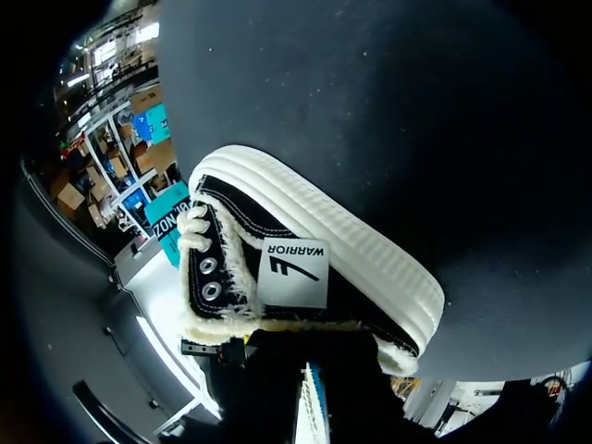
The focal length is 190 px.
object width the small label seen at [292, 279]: 3.5 cm.
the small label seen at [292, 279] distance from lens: 9.5 cm.
